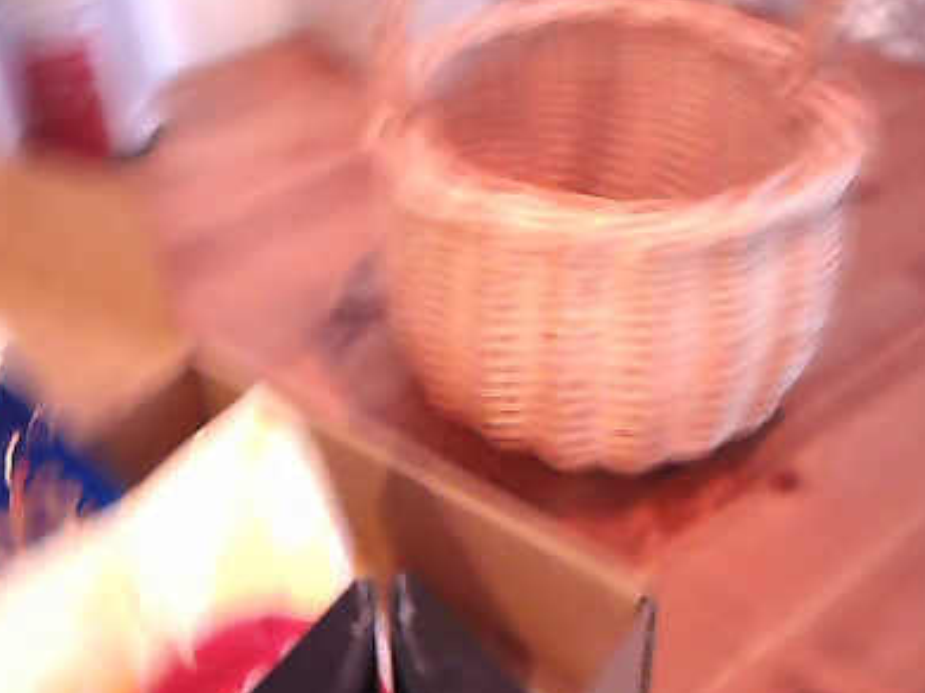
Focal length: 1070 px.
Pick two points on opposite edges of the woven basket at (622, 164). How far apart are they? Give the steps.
Physical size ≈ 18.1 cm
Edges: (373, 134), (869, 134)
Size in pixels = 869 - 373 = 496 px
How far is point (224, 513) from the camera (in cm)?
28.4
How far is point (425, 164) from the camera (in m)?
0.400
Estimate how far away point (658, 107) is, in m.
0.514
